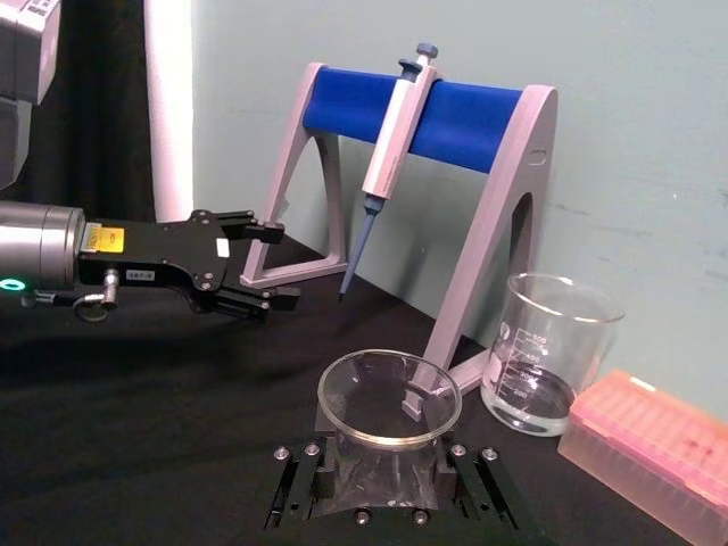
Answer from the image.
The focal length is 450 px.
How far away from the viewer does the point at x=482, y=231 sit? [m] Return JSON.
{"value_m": 0.349}
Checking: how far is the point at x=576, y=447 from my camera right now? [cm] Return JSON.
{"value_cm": 35.1}
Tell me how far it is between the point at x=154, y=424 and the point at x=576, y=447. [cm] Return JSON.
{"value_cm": 32.4}
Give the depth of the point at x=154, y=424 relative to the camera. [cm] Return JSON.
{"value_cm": 32.8}
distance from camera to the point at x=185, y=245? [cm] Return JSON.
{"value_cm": 32.4}
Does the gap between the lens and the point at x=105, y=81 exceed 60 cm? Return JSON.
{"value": true}
